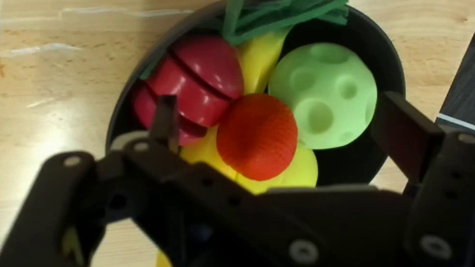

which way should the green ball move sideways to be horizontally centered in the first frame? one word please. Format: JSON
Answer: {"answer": "left"}
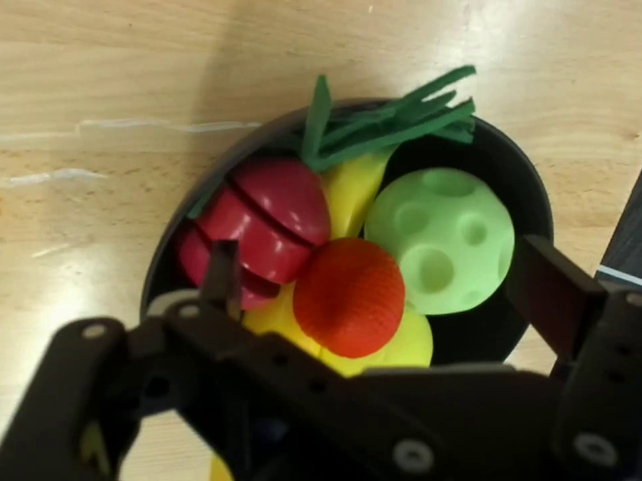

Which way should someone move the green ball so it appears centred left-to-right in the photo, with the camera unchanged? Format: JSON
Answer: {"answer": "left"}
